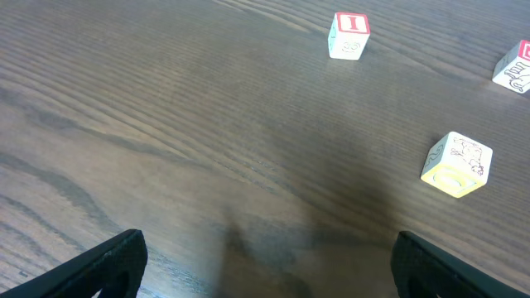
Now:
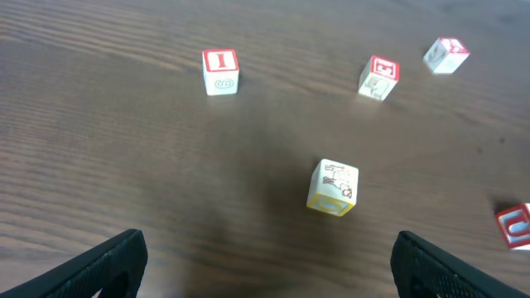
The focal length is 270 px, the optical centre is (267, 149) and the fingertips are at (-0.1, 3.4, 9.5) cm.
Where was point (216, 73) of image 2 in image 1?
[347, 33]
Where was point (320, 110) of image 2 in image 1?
[445, 91]
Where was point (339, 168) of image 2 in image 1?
[470, 144]
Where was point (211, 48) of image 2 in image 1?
[343, 12]
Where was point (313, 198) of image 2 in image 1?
[433, 169]
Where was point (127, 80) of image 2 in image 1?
[258, 33]
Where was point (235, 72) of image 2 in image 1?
[366, 35]
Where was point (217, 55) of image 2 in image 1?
[349, 17]
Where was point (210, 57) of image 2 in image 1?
[342, 19]
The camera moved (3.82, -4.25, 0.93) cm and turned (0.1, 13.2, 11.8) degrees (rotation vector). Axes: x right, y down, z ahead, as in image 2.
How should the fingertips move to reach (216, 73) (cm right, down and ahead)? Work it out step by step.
Match in image 1: (347, 33)
Lens distortion: small
Without the rotation = (347, 33) rotated by (-0.1, -13.2, -11.8) degrees = (259, 30)
Parallax in x = 259 − 216 = 43 px
Pixels from centre = 259 − 267 = -8 px
Depth = (focal length × move right − pixels from centre × move ahead) / parallax = (270 × 3.82 − (-8) × 0.93) / 43 = (1031.4 − (-7.44)) / 43 = 1038.84 / 43 = 24.2 cm
Right of the camera = (x − centre x) × depth / focal length = (216 − 267) × 24.2 / 270 = -4.6 cm
Down from the camera = (y − centre y) × depth / focal length = (73 − 149) × 24.2 / 270 = -6.8 cm
From the fingertips = (right, down, depth) − fingertips = (-4.6, -6.8, 24.2) − (-0.1, 3.4, 9.5) = (-4.5, -10.2, 14.7) cm
Would closing now pinch that exact spot? no
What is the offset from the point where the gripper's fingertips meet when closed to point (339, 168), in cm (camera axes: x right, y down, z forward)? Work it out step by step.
Match in image 1: (470, 144)
Lens distortion: small
Without the rotation = (470, 144) rotated by (-0.1, -13.2, -11.8) degrees = (382, 115)
Parallax in y = 115 − 168 = -53 px
Pixels from centre = 115 − 149 = -34 px
Depth = (focal length × move down − pixels from centre × move ahead) / parallax = (270 × (-4.25) − (-34) × 0.93) / (-53) = (-1147.5 − (-31.62)) / (-53) = -1115.88 / (-53) = 21.1 cm
Right of the camera = (x − centre x) × depth / focal length = (339 − 267) × 21.1 / 270 = 5.6 cm
Down from the camera = (y − centre y) × depth / focal length = (168 − 149) × 21.1 / 270 = 1.5 cm
From the fingertips = (right, down, depth) − fingertips = (5.6, 1.5, 21.1) − (-0.1, 3.4, 9.5) = (5.7, -1.9, 11.6) cm
Would closing now pinch that exact spot? no
